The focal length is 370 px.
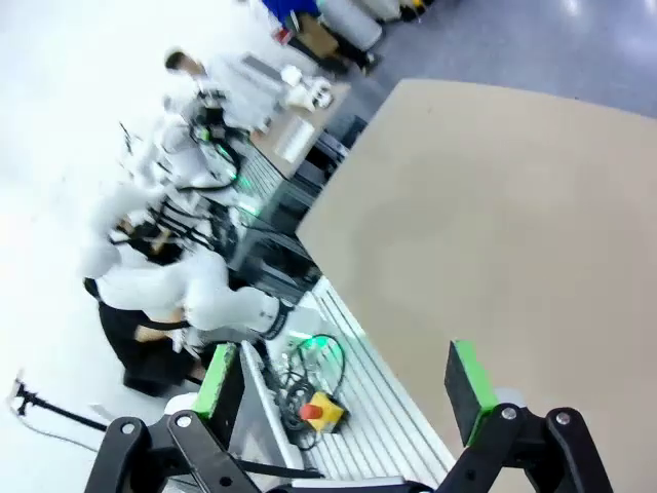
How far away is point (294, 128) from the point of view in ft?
6.958

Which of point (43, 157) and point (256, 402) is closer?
point (256, 402)

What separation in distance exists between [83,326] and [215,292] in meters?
2.314

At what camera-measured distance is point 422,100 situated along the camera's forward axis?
92.7cm

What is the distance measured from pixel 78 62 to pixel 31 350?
9.431 feet

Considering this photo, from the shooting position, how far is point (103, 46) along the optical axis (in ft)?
9.457

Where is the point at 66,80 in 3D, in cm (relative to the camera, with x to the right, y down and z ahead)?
(-276.0, -181.1, 288.0)

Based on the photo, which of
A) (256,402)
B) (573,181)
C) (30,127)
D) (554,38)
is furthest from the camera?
(30,127)

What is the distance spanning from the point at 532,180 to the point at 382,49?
12.501 feet

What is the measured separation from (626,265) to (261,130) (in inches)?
100.21

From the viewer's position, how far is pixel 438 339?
1.897 ft

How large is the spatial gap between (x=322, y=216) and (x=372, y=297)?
38.7 centimetres

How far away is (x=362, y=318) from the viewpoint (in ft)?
2.449

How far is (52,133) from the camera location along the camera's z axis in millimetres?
3056

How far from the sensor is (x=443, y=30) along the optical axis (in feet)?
9.265

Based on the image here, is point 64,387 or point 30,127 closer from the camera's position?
point 64,387

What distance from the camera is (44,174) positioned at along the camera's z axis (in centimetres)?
320.1

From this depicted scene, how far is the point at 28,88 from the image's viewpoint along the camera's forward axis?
2714mm

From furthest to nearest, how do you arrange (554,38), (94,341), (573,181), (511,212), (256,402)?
1. (94,341)
2. (554,38)
3. (256,402)
4. (511,212)
5. (573,181)

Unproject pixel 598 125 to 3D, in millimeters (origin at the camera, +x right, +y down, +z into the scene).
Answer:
(446, -213, 477)

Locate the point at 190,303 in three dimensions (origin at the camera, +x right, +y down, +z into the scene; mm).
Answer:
(-335, 119, 845)

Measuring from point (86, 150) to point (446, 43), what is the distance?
3711mm
